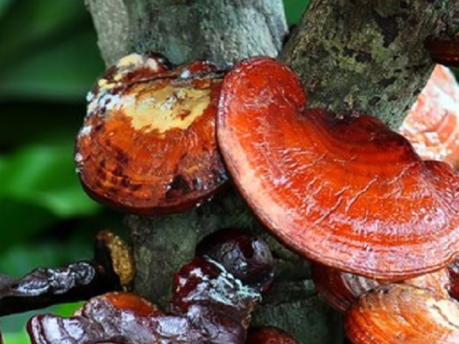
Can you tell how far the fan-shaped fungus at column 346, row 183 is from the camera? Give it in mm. Roughly 761 millimetres.
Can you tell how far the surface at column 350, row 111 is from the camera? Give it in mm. Roughly 825 millimetres.
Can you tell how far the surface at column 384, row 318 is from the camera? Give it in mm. Roughly 777 millimetres.
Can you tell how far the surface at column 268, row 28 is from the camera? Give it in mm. Roughly 902 millimetres.
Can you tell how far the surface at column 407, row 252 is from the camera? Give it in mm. Roughly 746 millimetres.
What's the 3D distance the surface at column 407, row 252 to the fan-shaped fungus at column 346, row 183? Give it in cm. Close to 4.0 centimetres.
